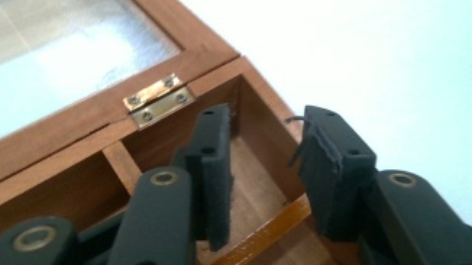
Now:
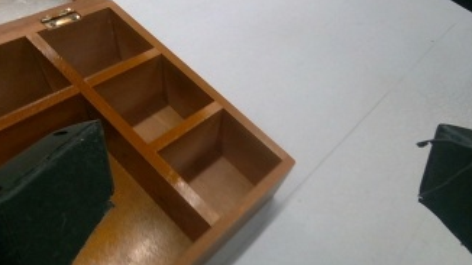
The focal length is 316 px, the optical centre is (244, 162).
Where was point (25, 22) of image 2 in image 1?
[103, 107]
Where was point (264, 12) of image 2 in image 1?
[450, 35]
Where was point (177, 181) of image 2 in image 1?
out of view
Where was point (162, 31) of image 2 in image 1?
[297, 72]
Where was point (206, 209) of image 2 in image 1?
out of view
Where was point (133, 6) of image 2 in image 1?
[254, 23]
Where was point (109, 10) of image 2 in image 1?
[239, 79]
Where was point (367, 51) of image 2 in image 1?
out of view
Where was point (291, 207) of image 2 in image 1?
out of view
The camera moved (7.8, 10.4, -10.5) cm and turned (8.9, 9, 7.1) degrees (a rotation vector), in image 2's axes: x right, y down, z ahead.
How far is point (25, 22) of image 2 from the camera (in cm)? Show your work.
In image 1: (103, 107)
Lens distortion: small
Corrected for the turn = (103, 107) rotated by (-8.9, -9, -7.1) degrees = (37, 176)
Parallax in y = 176 - 22 = 154 px
Pixels from centre = 176 - 162 = 14 px
Depth = (focal length × move down - pixels from centre × move ahead) / parallax = (316 × 10.4 - 14 × (-10.5)) / 154 = (3286.4 - (-147)) / 154 = 3433.4 / 154 = 22.3 cm
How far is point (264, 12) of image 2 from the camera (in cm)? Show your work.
In image 1: (450, 35)
Lens distortion: small
Corrected for the turn = (450, 35) rotated by (-8.9, -9, -7.1) degrees = (366, 78)
Parallax in x = 366 - 264 = 102 px
Pixels from centre = 366 - 244 = 122 px
Depth = (focal length × move right - pixels from centre × move ahead) / parallax = (316 × 7.8 - 122 × (-10.5)) / 102 = (2464.8 - (-1281)) / 102 = 3745.8 / 102 = 36.7 cm
